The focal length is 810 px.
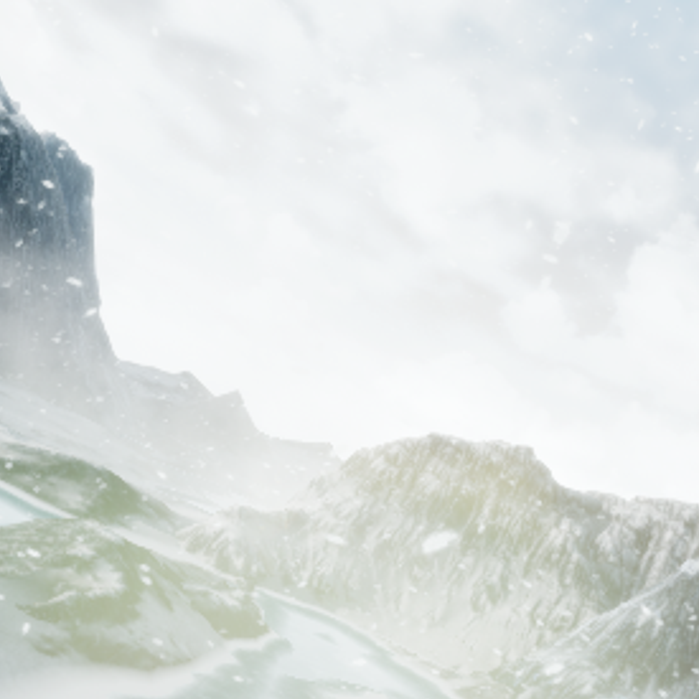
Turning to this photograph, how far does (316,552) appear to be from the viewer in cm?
1766

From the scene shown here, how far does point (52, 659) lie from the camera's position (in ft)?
25.1

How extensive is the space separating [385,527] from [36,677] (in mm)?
12339

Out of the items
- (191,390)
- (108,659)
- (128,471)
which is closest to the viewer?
(108,659)

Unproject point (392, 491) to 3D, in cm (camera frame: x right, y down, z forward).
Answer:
(109, 362, 1967)

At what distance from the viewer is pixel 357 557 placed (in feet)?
58.9

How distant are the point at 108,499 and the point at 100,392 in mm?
21360

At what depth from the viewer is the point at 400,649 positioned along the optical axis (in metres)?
15.0

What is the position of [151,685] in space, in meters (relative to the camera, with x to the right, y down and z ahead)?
(-2.12, 3.62, 8.29)

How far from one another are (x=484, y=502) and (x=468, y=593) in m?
2.70

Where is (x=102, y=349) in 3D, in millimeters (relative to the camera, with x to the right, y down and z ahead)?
(-11666, 395, 39988)

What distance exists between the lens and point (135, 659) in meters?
8.51

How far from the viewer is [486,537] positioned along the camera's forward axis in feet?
63.0

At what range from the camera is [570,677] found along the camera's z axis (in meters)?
14.2

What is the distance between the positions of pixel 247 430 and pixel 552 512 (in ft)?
95.4

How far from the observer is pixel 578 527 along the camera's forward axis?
20092 millimetres

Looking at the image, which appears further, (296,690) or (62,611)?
(296,690)

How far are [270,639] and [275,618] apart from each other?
194cm

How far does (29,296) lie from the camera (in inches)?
1379

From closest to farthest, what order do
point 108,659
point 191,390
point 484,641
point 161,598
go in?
point 108,659
point 161,598
point 484,641
point 191,390

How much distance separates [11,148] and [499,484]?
2685cm

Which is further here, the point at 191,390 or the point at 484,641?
the point at 191,390
